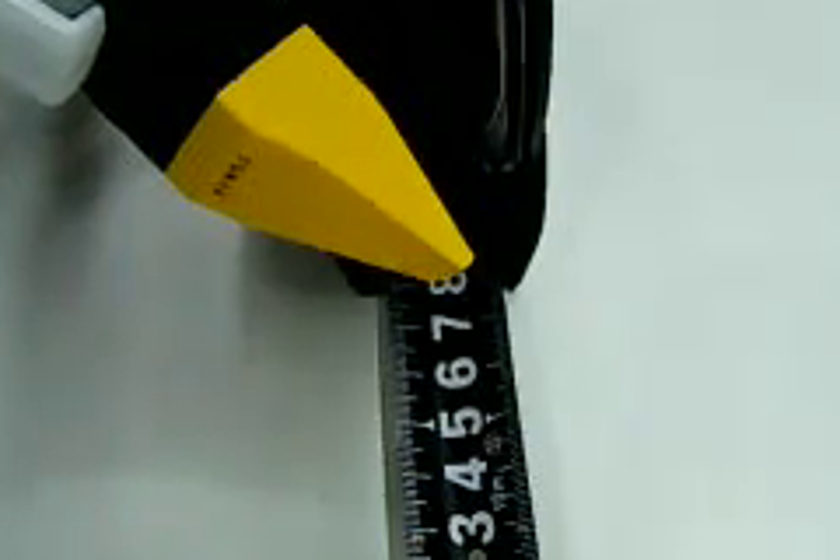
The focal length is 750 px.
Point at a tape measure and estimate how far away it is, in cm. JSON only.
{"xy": [460, 498], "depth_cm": 11.9}
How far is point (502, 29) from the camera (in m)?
0.116
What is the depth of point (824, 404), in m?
0.149
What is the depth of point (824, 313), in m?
0.159
